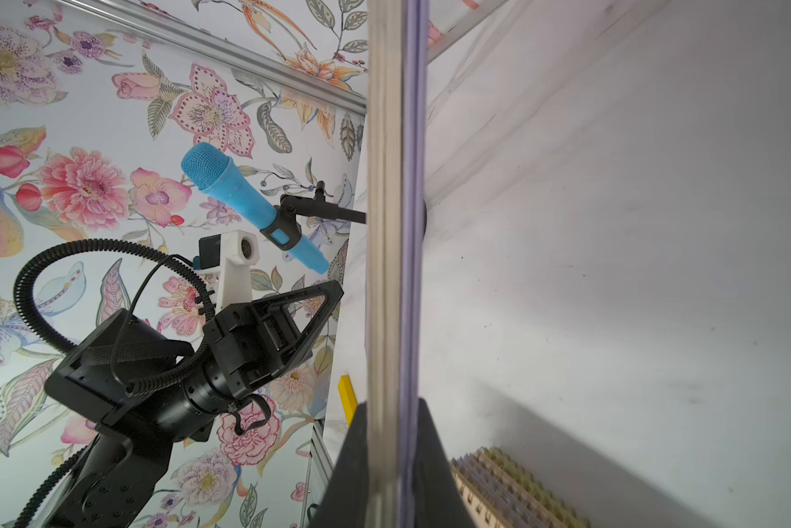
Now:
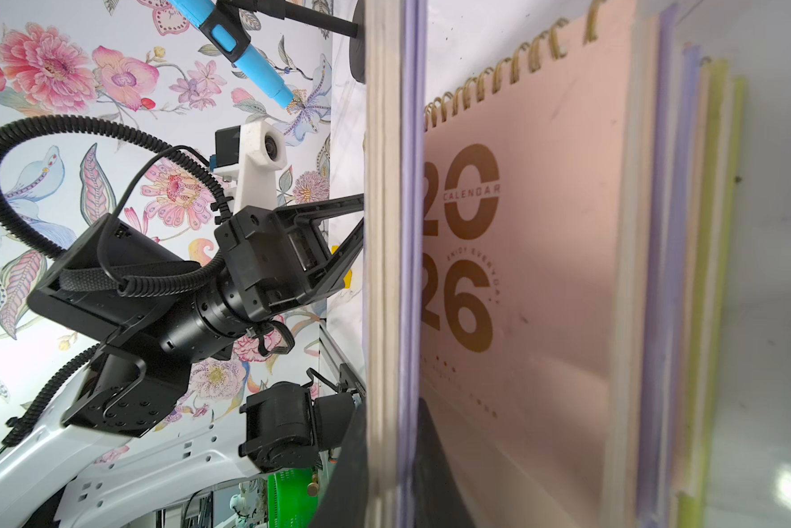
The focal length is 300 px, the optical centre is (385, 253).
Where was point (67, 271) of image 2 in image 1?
moved
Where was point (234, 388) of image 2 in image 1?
[223, 493]
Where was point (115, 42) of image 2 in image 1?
[154, 164]
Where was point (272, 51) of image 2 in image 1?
[300, 172]
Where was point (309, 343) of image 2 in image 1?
[301, 444]
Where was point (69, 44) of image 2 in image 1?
[110, 166]
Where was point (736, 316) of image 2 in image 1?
out of view
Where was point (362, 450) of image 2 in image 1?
on the gripper
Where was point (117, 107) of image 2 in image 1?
[147, 223]
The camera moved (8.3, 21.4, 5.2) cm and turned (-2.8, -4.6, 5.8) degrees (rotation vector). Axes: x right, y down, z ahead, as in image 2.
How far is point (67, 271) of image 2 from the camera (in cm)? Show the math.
Match in image 1: it moved, so can't triangulate
Estimated depth ≈ 17.1 cm
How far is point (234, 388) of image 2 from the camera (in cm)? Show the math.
Match in image 1: (223, 493)
Lens distortion: small, but non-square pixels can throw off triangulation
Estimated depth ≈ 67.2 cm
